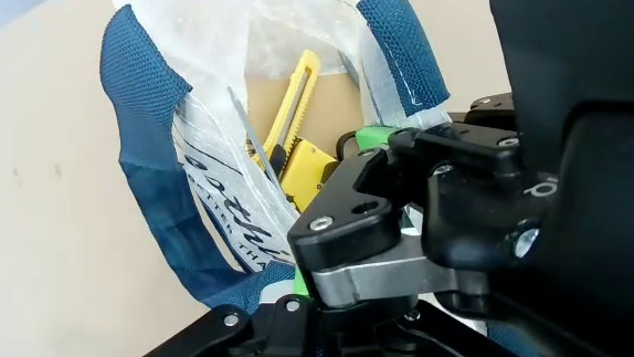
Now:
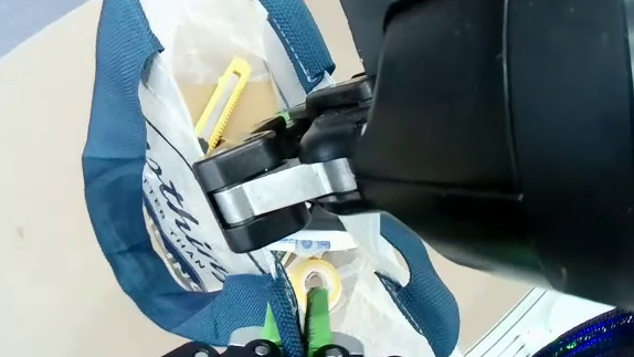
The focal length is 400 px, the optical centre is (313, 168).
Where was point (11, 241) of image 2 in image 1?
[18, 180]
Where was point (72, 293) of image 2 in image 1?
[62, 253]
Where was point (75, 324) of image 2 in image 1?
[55, 283]
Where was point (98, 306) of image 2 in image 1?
[85, 275]
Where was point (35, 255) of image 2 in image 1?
[38, 203]
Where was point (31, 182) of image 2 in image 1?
[58, 130]
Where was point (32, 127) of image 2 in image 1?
[77, 76]
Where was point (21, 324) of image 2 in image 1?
[1, 263]
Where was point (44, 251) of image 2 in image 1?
[48, 202]
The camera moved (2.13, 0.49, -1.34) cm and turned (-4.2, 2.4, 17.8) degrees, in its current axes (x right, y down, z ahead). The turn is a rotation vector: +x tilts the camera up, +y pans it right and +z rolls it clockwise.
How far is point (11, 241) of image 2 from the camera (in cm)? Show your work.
Same point in image 1: (18, 180)
Lens distortion: too large to triangulate
Estimated depth: about 35.2 cm
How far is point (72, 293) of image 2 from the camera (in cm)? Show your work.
Same point in image 1: (62, 253)
Lens distortion: too large to triangulate
Estimated depth: about 36.5 cm
